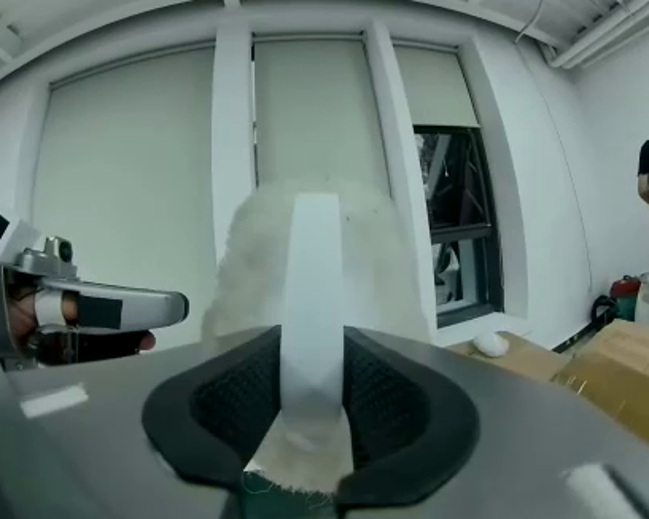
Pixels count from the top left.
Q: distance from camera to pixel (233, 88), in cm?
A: 108.9 cm.
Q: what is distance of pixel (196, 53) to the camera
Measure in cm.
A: 115.1 cm.
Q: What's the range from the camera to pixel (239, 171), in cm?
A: 113.6 cm.
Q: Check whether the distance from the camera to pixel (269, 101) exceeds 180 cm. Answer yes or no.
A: No.
